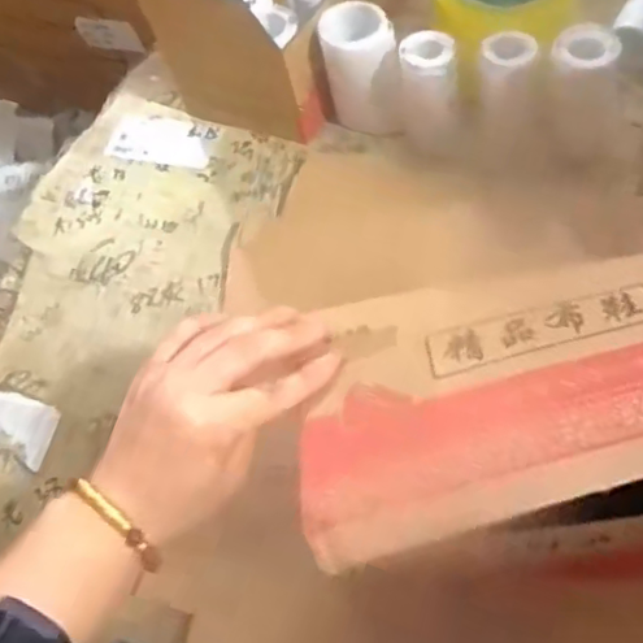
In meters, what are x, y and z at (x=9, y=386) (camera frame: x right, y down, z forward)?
(-0.222, 0.043, 0.580)

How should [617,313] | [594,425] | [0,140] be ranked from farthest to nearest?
[0,140] > [617,313] > [594,425]

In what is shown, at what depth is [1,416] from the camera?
56.8 centimetres

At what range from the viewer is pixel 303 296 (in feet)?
1.843

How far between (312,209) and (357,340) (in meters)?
0.203

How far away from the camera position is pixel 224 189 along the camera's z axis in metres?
0.647

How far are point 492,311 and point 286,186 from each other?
28.3 cm

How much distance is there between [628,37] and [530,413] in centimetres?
42.9

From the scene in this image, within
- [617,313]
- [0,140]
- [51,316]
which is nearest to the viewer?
[617,313]

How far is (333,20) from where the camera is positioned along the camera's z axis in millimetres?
588

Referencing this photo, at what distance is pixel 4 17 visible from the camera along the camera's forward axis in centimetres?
137.5

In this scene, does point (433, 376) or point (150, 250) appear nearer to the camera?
point (433, 376)

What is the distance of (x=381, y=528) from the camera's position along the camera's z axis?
1.121ft

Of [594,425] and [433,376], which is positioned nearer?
[594,425]

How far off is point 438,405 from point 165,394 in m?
0.136

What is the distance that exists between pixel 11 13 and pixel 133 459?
1.271m

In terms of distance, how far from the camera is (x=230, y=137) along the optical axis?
67.4cm

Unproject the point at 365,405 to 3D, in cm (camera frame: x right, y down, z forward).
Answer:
(2.4, 4.1, 38.9)

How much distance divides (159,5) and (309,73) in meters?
0.135

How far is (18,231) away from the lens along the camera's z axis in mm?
647

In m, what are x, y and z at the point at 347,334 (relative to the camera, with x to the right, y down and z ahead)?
(0.016, 0.006, 0.426)

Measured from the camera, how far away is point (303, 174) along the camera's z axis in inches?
24.54

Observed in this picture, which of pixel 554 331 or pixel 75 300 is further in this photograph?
pixel 75 300
